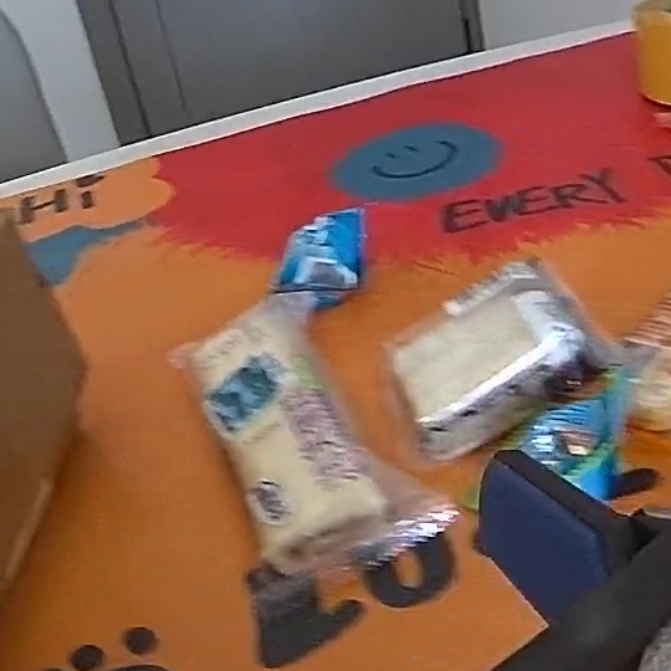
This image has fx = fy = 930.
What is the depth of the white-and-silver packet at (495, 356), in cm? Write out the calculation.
Physical span ≈ 6.9 cm
Endpoints: (409, 413), (578, 304)
Span in the image = √((578 - 409)² + (413 - 304)²) = 201 px
Distance = focal length · physical span / span in the image = 930 · 6.9 / 201 = 31.9 cm
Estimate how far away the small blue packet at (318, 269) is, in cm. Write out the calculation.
Physical span ≈ 4.0 cm
Endpoints: (318, 216), (318, 308)
Span in the image = 308 - 216 = 92 px
Distance = focal length · physical span / span in the image = 930 · 4.0 / 92 = 40.4 cm
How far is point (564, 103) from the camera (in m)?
0.528
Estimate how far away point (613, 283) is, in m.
0.368
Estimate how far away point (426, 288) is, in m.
0.400
